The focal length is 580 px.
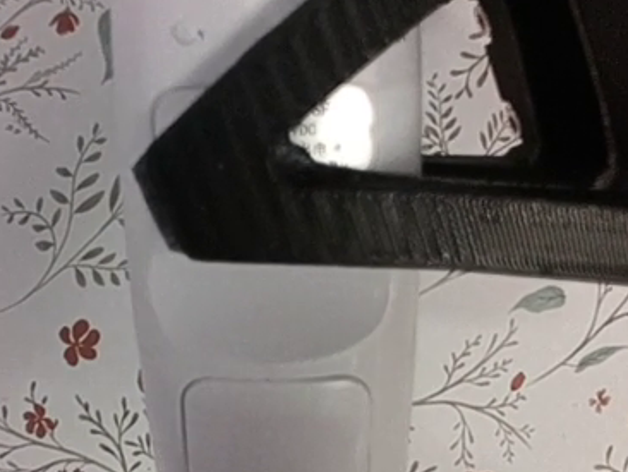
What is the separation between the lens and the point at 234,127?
0.065 metres

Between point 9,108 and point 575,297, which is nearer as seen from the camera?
point 9,108

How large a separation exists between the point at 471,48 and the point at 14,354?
22.4cm

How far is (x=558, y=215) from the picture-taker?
63 mm

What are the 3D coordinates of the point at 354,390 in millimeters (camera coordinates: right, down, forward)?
(6, 22, 83)

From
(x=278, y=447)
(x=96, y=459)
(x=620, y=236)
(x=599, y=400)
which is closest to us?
(x=620, y=236)

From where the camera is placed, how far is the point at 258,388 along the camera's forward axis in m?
0.081

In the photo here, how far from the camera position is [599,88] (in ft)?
0.229

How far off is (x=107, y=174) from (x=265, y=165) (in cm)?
16.4

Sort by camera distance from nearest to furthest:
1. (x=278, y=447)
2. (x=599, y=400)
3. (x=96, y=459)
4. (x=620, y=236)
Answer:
(x=620, y=236)
(x=278, y=447)
(x=96, y=459)
(x=599, y=400)

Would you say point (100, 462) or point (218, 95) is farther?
point (100, 462)

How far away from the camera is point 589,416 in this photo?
0.231 m

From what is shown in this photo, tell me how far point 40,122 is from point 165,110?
0.168 meters

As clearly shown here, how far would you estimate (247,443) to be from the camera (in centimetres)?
8.2

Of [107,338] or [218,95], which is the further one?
[107,338]

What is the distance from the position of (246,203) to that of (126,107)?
0.074 ft

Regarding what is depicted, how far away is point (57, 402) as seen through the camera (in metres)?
0.201

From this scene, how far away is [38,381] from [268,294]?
0.164m

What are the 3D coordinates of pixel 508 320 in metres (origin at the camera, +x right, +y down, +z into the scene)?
(0.080, 0.034, 0.229)

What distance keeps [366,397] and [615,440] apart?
0.683 feet

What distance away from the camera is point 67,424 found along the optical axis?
0.200 meters

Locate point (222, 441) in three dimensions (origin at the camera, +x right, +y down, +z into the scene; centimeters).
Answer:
(-1.3, 3.0, 8.2)

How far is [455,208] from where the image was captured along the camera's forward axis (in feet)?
0.214
